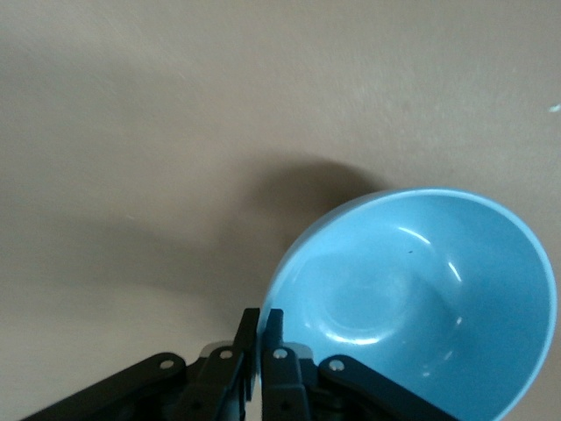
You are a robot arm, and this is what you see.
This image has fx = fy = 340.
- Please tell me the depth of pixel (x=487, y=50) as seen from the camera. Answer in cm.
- 17.5 centimeters
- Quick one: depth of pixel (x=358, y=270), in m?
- 0.188 meters
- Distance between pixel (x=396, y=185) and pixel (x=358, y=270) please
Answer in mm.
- 53 millimeters
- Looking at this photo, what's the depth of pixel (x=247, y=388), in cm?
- 13.1 centimeters
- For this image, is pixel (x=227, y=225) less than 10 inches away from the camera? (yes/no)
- Yes
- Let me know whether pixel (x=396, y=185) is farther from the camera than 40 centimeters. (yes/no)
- No
